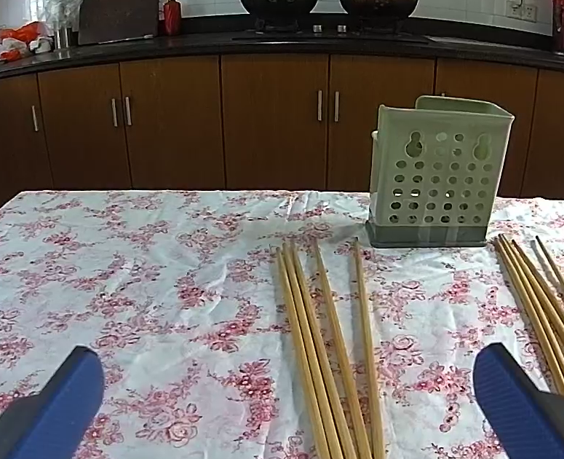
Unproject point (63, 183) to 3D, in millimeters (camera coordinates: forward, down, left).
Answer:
(1699, -191, 909)

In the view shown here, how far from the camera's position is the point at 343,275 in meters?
0.400

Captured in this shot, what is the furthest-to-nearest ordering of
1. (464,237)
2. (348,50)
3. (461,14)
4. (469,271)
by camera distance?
1. (461,14)
2. (348,50)
3. (464,237)
4. (469,271)

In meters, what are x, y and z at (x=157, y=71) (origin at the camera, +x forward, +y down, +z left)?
(1.486, -0.561, 0.446)

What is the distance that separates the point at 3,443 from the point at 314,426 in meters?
0.206

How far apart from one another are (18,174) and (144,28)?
87.6 centimetres

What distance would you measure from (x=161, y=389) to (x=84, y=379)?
18.9 centimetres

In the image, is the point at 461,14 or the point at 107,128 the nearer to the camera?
the point at 107,128

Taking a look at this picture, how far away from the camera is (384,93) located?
1485mm

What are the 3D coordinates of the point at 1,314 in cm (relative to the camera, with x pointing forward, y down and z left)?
(33.4, 7.5, 24.9)

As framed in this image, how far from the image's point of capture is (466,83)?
1445 millimetres

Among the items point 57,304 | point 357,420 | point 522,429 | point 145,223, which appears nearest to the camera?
point 522,429

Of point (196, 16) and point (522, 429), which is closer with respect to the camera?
point (522, 429)

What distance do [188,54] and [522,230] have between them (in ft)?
4.281

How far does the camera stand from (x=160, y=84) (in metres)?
1.504

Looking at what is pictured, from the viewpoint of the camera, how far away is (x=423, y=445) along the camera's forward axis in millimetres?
231

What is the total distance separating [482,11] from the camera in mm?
1803

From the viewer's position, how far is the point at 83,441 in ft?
0.752

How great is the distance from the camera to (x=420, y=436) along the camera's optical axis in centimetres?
23.7

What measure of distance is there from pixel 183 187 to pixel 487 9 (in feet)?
5.359

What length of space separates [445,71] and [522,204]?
3.494ft

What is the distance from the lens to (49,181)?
5.568ft

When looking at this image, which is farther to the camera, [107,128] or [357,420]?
[107,128]
